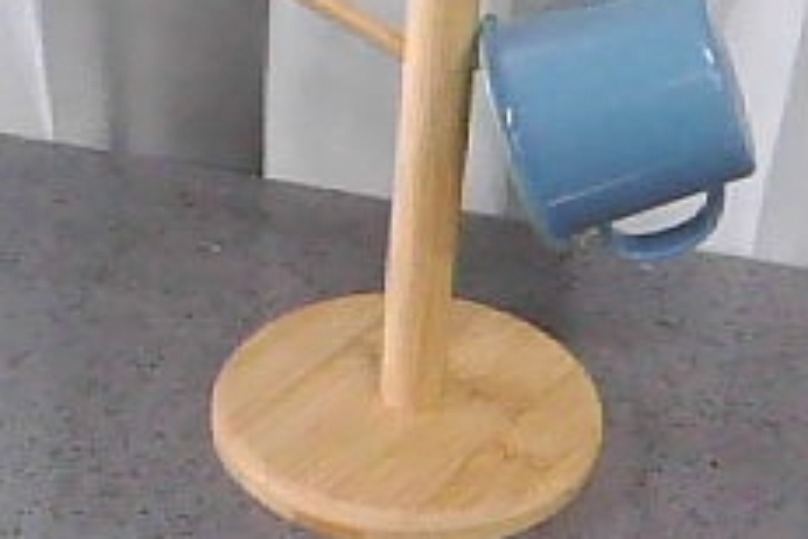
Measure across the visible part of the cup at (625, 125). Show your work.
Real size ≈ 6.7 cm
Edges: (513, 156), (739, 95)
Apparent size = √((739 - 513)² + (156 - 95)²) = 234 px
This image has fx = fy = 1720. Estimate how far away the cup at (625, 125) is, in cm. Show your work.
Depth = focal length · real size / apparent size = 1720 · 6.7 / 234 = 49.2 cm
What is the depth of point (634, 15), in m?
0.498
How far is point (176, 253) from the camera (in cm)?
66.4
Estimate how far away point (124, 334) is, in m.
0.615
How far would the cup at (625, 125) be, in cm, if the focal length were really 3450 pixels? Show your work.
Depth = focal length · real size / apparent size = 3450 · 6.7 / 234 = 98.8 cm
